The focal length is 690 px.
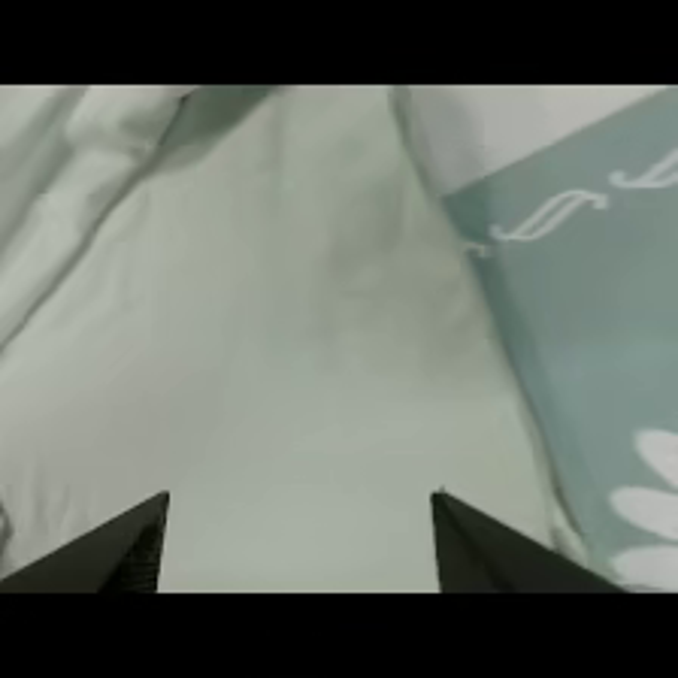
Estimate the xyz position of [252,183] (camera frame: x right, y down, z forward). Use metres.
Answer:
(-0.017, -0.079, 0.281)

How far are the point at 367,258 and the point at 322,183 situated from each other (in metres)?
0.034

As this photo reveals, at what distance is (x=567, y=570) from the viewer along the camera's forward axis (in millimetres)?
142

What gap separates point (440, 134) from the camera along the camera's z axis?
22.7 cm

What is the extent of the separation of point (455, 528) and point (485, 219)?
4.08 inches

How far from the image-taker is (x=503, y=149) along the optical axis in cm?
21.6

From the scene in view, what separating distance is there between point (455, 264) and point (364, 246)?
0.122ft

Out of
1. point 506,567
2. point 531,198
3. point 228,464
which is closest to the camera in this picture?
point 506,567

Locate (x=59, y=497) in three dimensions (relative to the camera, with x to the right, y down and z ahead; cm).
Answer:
(-14.7, 7.6, 43.4)

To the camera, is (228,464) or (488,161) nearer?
(488,161)

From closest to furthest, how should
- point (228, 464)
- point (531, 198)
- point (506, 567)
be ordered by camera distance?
point (506, 567) → point (531, 198) → point (228, 464)

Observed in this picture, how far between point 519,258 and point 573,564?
0.107 m

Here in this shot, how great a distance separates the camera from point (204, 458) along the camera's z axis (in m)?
0.340

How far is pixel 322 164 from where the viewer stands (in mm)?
257

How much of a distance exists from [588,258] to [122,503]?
284 millimetres

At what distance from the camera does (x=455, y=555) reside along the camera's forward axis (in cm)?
17.6

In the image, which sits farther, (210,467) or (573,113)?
(210,467)

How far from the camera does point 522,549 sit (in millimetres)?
153

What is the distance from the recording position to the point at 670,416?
205 millimetres

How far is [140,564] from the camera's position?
6.67 inches

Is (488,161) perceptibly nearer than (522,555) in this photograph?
No

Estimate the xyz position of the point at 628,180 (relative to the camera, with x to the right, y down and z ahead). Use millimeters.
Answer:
(92, -55, 193)

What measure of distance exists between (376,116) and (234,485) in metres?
0.177
